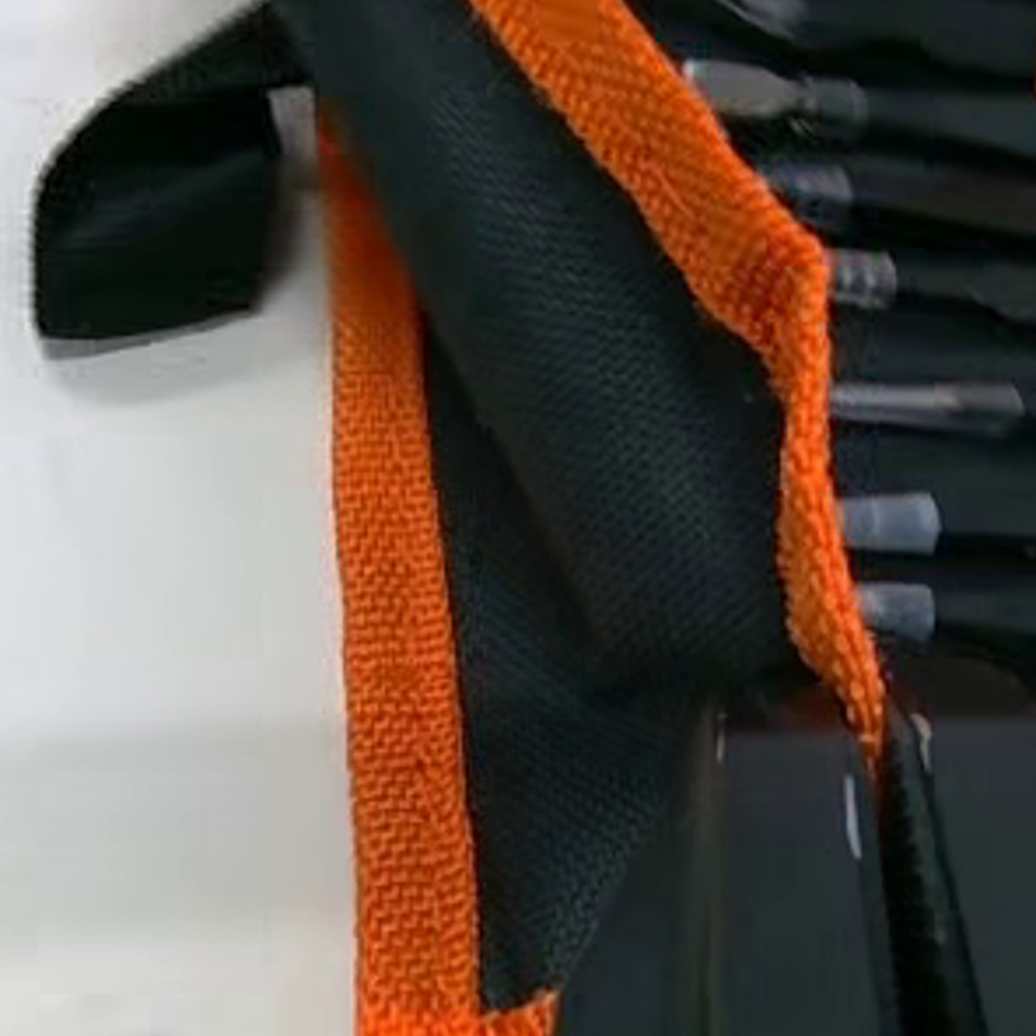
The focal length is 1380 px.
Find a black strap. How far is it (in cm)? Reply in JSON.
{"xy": [155, 208], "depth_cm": 13.6}
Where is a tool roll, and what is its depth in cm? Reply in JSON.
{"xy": [901, 208], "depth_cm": 16.6}
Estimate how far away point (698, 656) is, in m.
0.107
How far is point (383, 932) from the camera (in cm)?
10.7
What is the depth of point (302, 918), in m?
0.106
